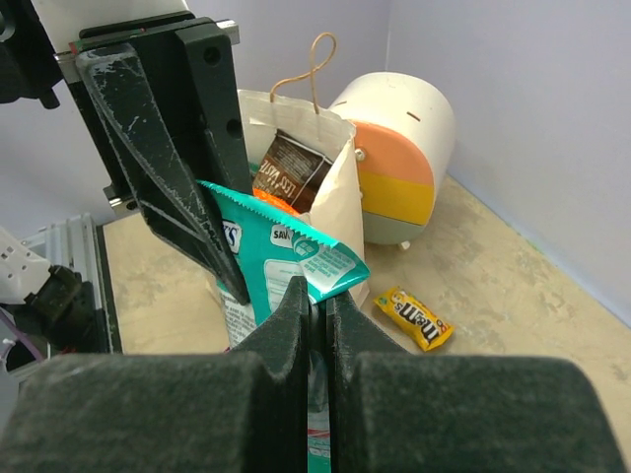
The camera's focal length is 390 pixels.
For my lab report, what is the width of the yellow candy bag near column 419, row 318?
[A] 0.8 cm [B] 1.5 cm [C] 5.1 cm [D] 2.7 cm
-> C
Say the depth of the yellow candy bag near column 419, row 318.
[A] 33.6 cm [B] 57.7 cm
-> B
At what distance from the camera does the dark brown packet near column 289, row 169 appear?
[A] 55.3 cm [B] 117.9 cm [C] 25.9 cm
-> A
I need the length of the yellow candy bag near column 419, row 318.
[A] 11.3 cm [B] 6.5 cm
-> A
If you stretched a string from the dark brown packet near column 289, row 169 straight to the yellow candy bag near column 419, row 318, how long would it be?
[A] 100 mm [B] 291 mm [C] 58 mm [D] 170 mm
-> B
